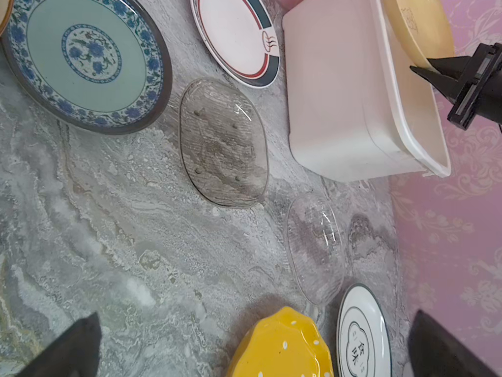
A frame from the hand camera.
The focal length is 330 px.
Q1. To grab the white blue-rimmed plate near (82, 39), should the gripper move toward the right or left side of the image?
A: left
B: right
A1. A: left

Q2. To blur out the white plastic bin near (361, 106) for privacy, which half of the image can stay sharp, left or right?
A: right
B: left
A2. B: left

Q3. Should a rope on the white plastic bin near (361, 106) be pulled rightwards to centre it in the frame?
A: yes
B: no
A3. B: no

